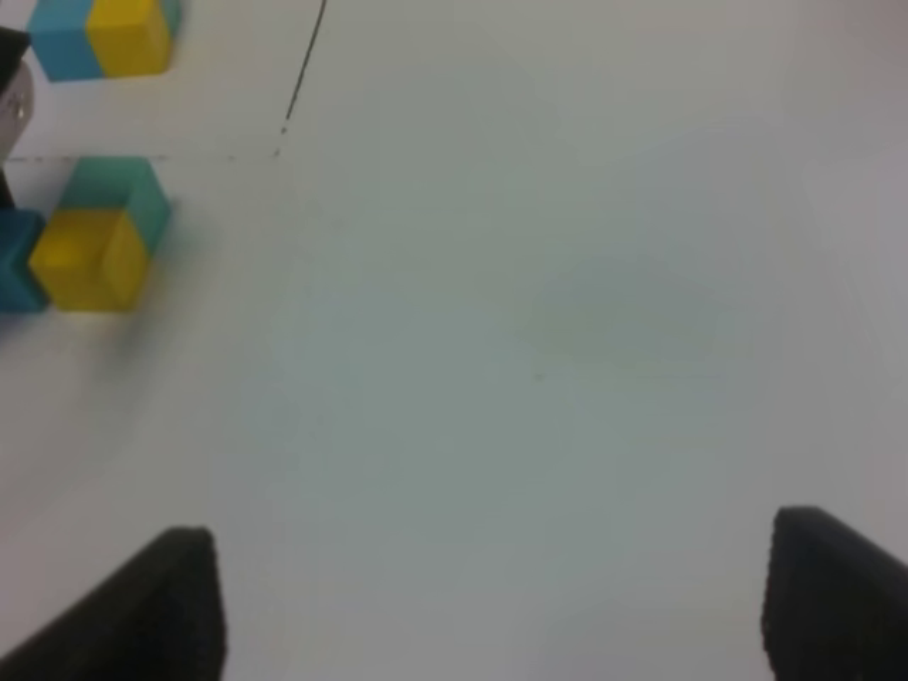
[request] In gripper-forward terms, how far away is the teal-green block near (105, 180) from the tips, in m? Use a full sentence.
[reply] The teal-green block near (105, 180) lies ahead of the gripper tips, along the gripper axis, by 0.360 m.
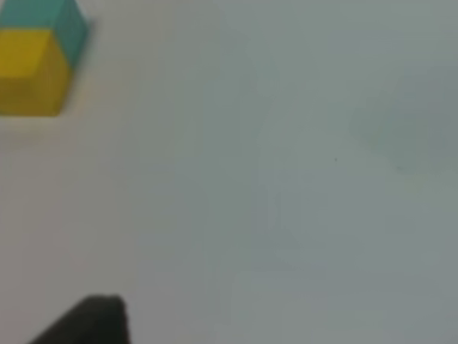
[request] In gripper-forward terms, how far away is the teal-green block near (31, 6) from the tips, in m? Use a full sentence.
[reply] The teal-green block near (31, 6) lies ahead of the gripper tips, along the gripper axis, by 0.358 m.
